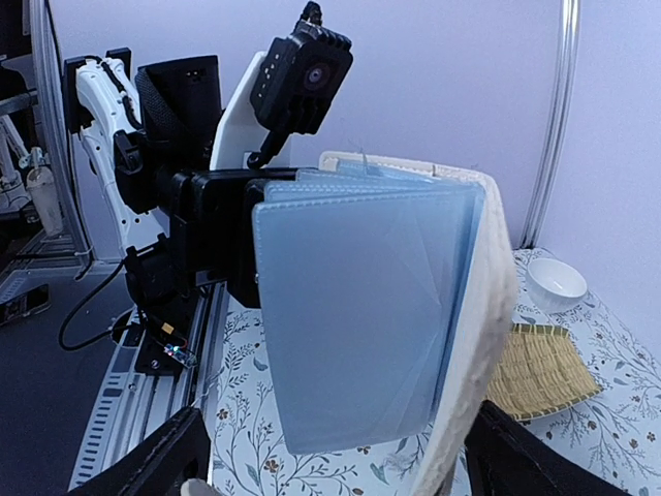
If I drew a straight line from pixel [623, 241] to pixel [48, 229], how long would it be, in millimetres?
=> 1322 mm
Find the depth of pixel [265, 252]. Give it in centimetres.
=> 9.4 cm
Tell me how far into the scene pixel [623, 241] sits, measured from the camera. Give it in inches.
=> 19.8 in
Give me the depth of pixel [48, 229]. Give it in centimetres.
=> 72.6 cm
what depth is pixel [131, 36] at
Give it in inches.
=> 18.0 in
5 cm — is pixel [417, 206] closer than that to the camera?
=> no
